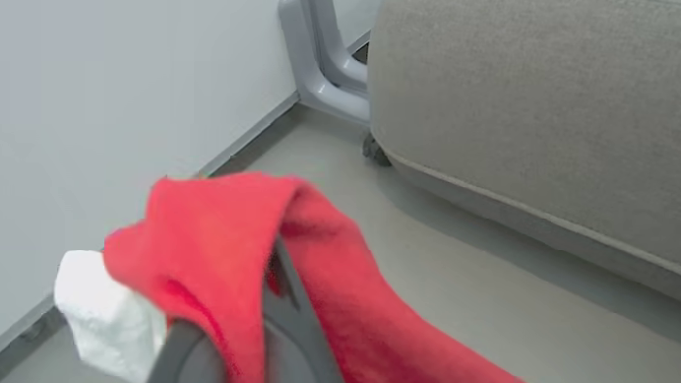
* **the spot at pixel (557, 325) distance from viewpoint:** 57.2 cm
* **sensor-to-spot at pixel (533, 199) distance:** 52.4 cm
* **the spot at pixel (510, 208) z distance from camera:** 55.5 cm
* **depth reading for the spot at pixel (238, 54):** 68.9 cm
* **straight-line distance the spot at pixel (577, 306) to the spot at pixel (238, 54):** 52.9 cm
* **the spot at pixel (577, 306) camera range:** 58.7 cm
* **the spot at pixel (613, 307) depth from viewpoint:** 58.3 cm
